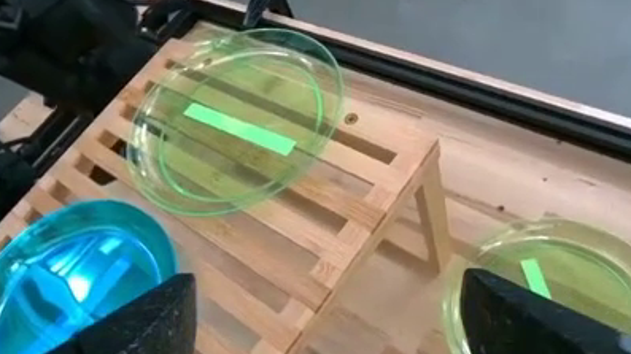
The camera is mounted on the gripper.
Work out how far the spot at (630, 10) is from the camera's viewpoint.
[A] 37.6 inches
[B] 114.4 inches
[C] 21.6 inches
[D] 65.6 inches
D
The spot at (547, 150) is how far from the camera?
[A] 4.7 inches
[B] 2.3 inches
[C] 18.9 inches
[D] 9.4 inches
C
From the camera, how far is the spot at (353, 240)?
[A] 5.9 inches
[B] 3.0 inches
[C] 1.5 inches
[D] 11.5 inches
D
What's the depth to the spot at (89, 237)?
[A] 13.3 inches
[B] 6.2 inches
A
